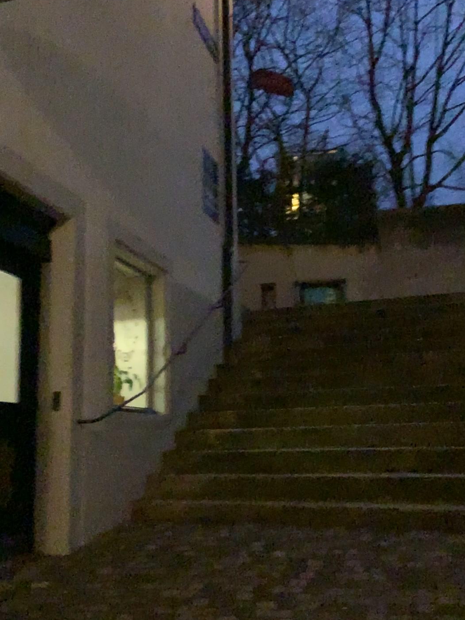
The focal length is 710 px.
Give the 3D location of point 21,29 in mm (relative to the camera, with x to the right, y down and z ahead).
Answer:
(-1189, -1580, 4081)

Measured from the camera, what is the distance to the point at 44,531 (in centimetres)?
425

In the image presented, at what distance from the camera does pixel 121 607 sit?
3268 mm

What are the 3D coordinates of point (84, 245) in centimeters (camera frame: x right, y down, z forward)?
(-97, -42, 469)

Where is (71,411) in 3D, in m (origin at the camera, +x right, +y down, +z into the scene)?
(-1.01, 0.64, 4.45)

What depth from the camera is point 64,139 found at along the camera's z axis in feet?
14.8

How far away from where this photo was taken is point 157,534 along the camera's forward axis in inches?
178

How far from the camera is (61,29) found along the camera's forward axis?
182 inches

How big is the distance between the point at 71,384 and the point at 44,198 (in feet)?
3.82

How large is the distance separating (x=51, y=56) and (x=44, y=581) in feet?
10.1

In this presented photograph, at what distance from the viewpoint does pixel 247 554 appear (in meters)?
3.93

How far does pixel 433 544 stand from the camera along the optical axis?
386 cm

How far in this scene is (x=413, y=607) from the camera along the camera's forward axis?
299 cm

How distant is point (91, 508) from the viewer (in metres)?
4.52
